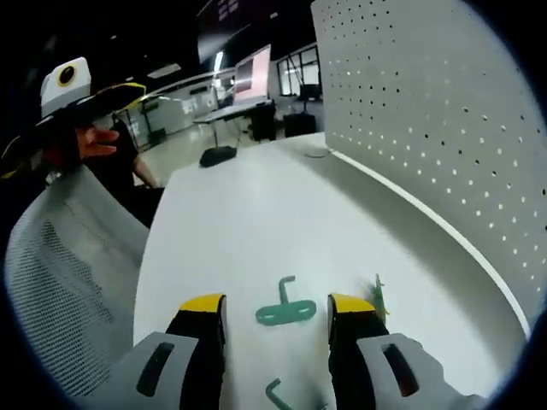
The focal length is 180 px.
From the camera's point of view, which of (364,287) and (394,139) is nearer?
(364,287)

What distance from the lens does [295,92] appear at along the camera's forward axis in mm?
4171

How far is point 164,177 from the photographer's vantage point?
9.046 ft

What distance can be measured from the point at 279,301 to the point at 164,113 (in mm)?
5998

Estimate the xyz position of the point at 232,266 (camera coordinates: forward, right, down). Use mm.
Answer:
(172, -44, 56)

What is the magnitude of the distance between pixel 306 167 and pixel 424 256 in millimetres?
252

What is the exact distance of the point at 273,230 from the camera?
0.208 m

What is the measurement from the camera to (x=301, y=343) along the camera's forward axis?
4.15 inches

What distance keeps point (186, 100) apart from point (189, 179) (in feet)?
17.957

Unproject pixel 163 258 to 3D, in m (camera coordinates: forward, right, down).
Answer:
(0.188, -0.140, 0.059)

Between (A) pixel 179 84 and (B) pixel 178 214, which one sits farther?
(A) pixel 179 84

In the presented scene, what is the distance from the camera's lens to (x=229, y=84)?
4030 mm

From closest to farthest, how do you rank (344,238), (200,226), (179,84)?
(344,238)
(200,226)
(179,84)

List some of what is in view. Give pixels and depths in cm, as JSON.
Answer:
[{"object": "white table", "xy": [256, 231], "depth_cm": 21.0}, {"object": "green hook", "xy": [285, 309], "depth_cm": 11.5}]

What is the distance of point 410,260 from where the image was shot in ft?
0.467

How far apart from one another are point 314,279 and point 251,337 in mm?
74

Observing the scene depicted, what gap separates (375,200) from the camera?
0.744 feet

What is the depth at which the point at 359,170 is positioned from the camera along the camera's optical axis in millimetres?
302
